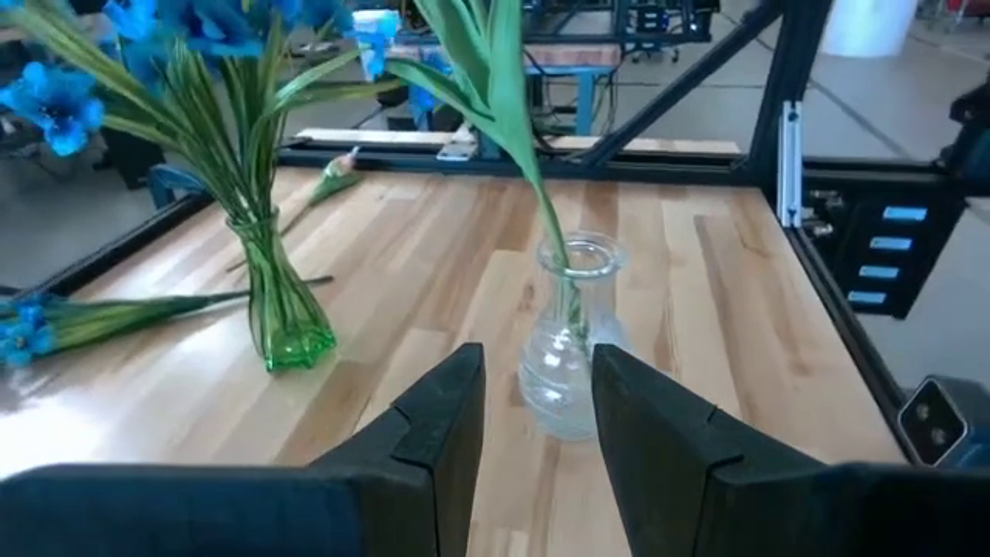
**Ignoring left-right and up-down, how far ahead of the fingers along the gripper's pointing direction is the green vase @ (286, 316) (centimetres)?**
27.1cm

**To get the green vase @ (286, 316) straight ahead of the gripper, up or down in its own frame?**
down

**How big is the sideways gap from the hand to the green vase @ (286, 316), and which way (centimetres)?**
left by 18.1cm

